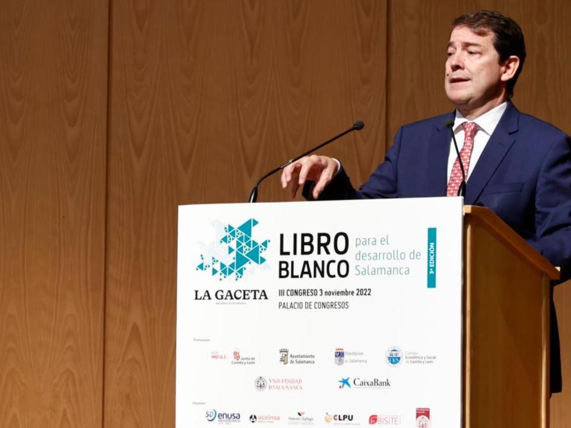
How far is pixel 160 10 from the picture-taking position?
29.8ft

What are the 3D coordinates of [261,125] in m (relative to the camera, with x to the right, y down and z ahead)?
(-0.11, -0.39, 8.89)

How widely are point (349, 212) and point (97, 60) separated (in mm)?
5276

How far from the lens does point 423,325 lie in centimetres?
379

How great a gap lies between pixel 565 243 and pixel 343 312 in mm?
1081

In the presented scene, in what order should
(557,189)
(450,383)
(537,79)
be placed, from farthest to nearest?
(537,79) → (557,189) → (450,383)

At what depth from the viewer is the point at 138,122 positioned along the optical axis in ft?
29.7

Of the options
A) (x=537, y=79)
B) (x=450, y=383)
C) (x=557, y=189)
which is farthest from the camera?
(x=537, y=79)

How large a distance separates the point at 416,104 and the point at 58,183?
65.6 inches

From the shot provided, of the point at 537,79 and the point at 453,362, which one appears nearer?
the point at 453,362

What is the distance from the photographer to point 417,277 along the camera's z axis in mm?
3819

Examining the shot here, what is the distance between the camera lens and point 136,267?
8.94 meters

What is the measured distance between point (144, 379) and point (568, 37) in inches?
92.6

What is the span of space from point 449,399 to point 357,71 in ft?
16.8

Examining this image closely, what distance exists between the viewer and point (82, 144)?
9.06m

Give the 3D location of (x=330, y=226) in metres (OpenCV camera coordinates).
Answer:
(0.09, 0.02, 3.98)

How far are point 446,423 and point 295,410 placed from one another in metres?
0.36

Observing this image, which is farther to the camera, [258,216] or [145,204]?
[145,204]

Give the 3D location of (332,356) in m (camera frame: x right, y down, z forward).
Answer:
(0.09, 0.27, 3.91)

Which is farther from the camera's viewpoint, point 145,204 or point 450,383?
point 145,204

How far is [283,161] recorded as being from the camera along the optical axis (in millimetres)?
8805

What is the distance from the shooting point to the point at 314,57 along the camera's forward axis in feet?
28.9

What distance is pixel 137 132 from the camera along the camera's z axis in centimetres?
904
